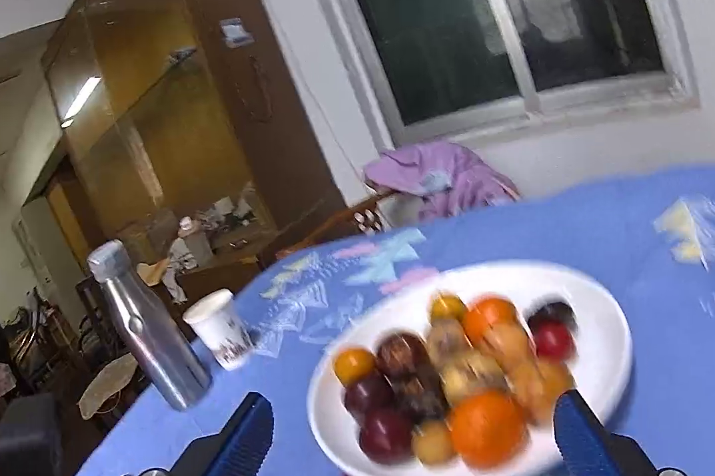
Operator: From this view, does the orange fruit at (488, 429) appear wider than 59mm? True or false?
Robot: False.
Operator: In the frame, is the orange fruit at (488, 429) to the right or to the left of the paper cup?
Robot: Right.
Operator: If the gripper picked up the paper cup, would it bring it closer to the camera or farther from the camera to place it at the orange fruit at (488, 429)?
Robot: Closer.
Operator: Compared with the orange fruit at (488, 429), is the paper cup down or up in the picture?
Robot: Up.
